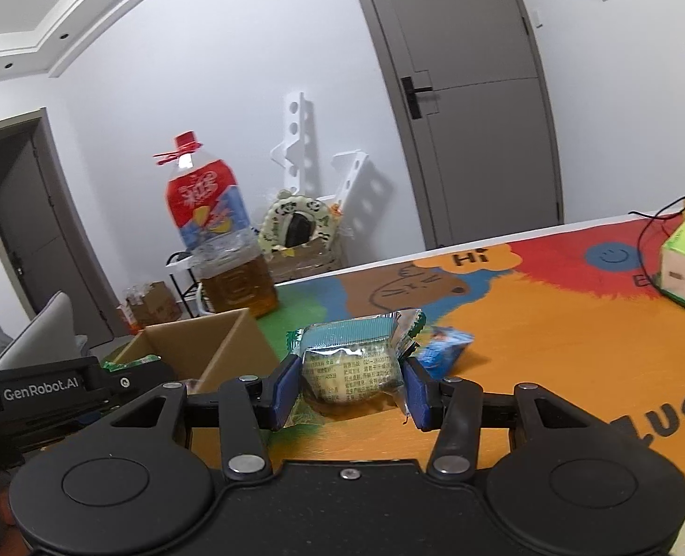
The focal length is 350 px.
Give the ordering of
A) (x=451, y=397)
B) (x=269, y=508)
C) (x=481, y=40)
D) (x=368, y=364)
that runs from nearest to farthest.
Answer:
(x=269, y=508), (x=451, y=397), (x=368, y=364), (x=481, y=40)

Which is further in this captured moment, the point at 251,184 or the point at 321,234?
the point at 251,184

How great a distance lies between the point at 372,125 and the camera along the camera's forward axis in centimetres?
172.1

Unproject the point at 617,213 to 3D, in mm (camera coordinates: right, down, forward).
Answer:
(1144, -273, 1107)

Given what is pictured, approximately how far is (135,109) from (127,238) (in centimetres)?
97.2

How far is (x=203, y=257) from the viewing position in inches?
18.49

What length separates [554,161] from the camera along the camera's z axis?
1.612 metres

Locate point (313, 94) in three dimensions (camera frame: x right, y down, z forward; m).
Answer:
(-0.158, -0.984, 1.687)

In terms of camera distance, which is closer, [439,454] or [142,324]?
[439,454]

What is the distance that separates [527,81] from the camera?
145.1 cm

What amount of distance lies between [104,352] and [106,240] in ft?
3.035

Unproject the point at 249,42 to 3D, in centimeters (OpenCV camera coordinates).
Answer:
(-52.9, -131.8, 158.2)

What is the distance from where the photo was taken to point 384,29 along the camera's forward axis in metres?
1.463

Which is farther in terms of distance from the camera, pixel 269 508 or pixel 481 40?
pixel 481 40

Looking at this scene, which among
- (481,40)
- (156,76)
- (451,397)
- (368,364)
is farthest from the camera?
(156,76)

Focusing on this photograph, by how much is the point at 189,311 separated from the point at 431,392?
241.6 centimetres

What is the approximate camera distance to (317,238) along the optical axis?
1.720m

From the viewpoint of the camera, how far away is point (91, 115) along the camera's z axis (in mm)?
1858

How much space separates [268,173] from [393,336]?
195.0 cm

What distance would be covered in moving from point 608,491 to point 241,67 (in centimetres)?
212.0

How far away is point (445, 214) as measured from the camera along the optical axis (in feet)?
6.166

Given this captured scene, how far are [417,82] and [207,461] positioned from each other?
1.849 m

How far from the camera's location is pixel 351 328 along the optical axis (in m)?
0.145
